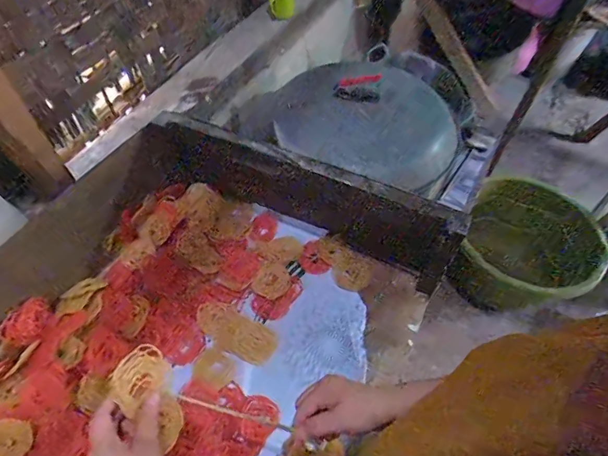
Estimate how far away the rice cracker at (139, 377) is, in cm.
41.3
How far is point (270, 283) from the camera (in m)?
0.677
